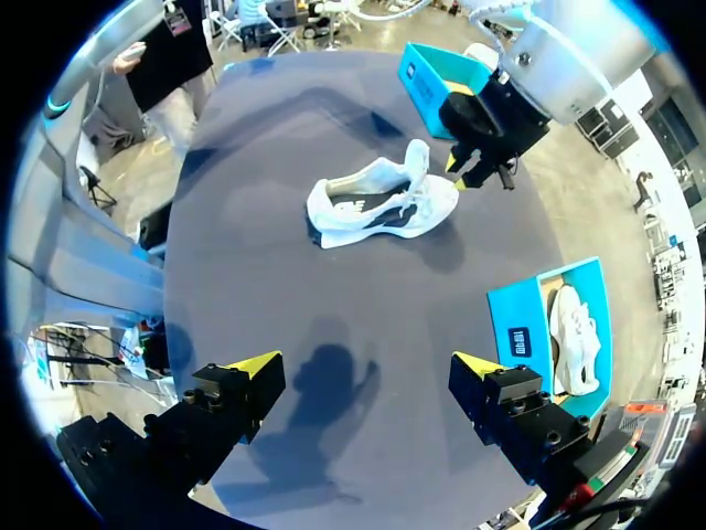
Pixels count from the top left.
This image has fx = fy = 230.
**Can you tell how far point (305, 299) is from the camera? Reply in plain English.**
In this image, the depth of point (305, 299) is roughly 14.7 inches.

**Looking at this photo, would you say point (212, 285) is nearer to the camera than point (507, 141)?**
no

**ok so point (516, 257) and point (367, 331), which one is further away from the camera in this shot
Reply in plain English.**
Of point (516, 257) and point (367, 331), the one with the larger depth is point (516, 257).

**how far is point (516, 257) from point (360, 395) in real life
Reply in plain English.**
The Euclidean distance from point (360, 395) to point (516, 257) measures 17.6 inches.

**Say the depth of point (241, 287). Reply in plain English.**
The estimated depth of point (241, 287) from the camera is 14.2 inches.

